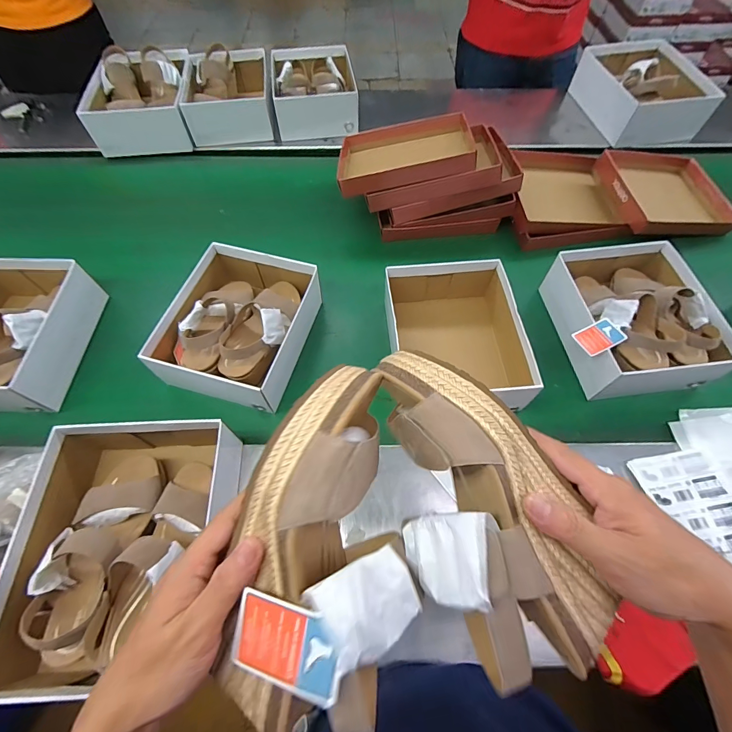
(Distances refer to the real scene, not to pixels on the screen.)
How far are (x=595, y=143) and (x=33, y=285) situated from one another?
1446 mm

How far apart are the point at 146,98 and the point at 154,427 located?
3.473 feet

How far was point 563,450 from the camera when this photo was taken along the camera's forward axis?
0.832 feet

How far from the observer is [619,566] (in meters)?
0.216

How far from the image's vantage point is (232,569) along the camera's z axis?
0.224 metres

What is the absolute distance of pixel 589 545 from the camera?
221 mm

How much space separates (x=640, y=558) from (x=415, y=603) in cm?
13.3

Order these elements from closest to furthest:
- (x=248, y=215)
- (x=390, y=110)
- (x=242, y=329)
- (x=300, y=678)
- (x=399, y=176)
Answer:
(x=300, y=678) < (x=242, y=329) < (x=399, y=176) < (x=248, y=215) < (x=390, y=110)

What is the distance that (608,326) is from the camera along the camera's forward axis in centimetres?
60.7

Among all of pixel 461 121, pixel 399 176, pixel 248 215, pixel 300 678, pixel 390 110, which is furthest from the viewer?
pixel 390 110

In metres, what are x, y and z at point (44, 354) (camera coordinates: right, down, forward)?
(-0.540, -0.019, 0.617)

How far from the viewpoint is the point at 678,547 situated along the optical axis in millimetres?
215

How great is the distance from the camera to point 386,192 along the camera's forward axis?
30.02 inches

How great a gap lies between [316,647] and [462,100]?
1.442 metres

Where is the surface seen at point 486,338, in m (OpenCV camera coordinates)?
(0.240, -0.055, 0.736)

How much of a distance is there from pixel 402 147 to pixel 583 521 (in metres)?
0.861

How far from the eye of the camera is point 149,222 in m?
0.911

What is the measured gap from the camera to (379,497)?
56.8cm

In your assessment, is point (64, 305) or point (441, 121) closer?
point (64, 305)

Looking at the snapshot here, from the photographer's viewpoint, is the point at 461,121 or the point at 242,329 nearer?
the point at 242,329

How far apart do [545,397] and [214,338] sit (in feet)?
1.913

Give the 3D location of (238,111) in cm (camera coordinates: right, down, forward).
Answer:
(-33.7, -67.0, 96.7)
